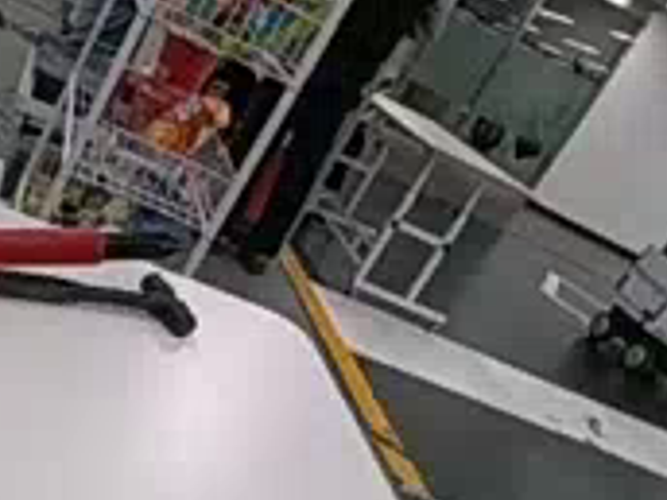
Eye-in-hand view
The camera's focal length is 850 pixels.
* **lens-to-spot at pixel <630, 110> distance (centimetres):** 747
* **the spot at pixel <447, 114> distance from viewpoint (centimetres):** 731
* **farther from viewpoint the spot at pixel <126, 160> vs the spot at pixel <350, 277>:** spot at pixel <350, 277>
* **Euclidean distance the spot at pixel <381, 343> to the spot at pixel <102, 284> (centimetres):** 276
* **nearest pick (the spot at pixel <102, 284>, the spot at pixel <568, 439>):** spot at pixel <102, 284>
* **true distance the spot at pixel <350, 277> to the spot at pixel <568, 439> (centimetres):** 112
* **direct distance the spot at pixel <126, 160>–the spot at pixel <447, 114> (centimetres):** 609
